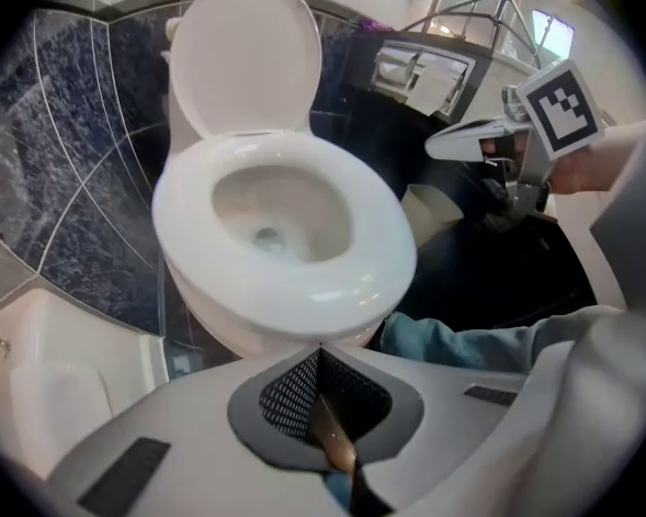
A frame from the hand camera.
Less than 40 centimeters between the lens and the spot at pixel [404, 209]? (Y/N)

N

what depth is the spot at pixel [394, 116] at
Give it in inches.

24.2 inches

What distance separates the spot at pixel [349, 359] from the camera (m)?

0.081 meters

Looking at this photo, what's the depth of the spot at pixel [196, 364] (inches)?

15.3 inches

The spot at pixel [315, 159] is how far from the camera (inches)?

13.3 inches

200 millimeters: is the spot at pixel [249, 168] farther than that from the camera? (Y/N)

Y

